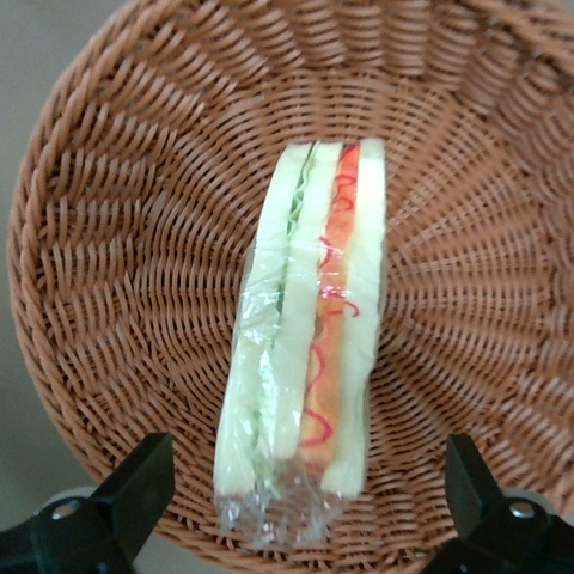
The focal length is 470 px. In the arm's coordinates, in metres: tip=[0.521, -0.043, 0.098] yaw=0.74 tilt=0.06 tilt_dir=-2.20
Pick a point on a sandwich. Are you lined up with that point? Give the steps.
Sandwich: pixel (311, 324)
Spot straight below the gripper: (313, 441)
Error right in the picture ≈ 0.000 m
Error up in the picture ≈ 0.042 m
Picture right, in the arm's axes = (cos(yaw), sin(yaw)) = (cos(0.74), sin(0.74)) = (0.738, 0.674)
Picture up, in the arm's axes = (-sin(yaw), cos(yaw)) = (-0.674, 0.738)
Move = error right · picture right + error up · picture up = 0.000 · (0.738, 0.674) + 0.042 · (-0.674, 0.738) = (-0.028, 0.031) m
Target = tip + move = (0.521, -0.043) + (-0.028, 0.031) = (0.493, -0.012) m
Length of the move = √((-0.028)² + 0.031²) = 0.042 m
Lined up (within 0.02 m)? 0.042 ≥ 0.02, so no
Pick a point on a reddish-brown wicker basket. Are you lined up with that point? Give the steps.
Reddish-brown wicker basket: pixel (535, 239)
Spot straight below the gripper: (313, 441)
Error right in the picture ≈ 0.103 m
Error up in the picture ≈ 0.064 m
Picture right, in the arm's axes = (cos(yaw), sin(yaw)) = (cos(0.74), sin(0.74)) = (0.738, 0.674)
Picture up, in the arm's axes = (-sin(yaw), cos(yaw)) = (-0.674, 0.738)
Move = error right · picture right + error up · picture up = 0.103 · (0.738, 0.674) + 0.064 · (-0.674, 0.738) = (0.033, 0.117) m
Target = tip + move = (0.521, -0.043) + (0.033, 0.117) = (0.554, 0.074) m
Length of the move = √(0.033² + 0.117²) = 0.122 m
Lined up (within 0.02 m)? 0.122 ≥ 0.02, so no
